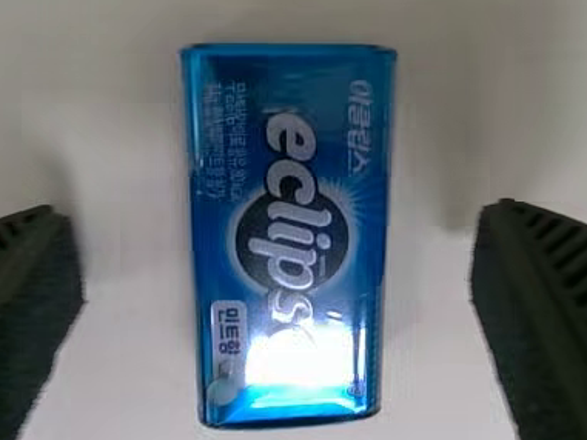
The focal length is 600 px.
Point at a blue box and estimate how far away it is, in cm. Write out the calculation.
Pixel: (288, 119)
Opposite edges: (191, 235), (384, 235)
Size in the image = 384 - 191 = 193 px
True size ~ 3.6 cm
Distance = focal length * true size / size in the image = 600 * 3.6 / 193 = 11.2 cm
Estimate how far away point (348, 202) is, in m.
0.110
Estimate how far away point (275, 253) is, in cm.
11.1
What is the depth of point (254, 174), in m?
0.107
